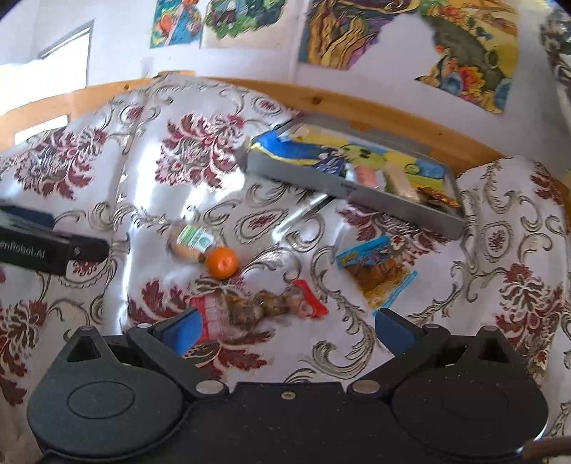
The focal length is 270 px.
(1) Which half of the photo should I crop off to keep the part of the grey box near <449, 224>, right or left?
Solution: Left
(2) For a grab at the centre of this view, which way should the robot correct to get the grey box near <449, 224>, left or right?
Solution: Right
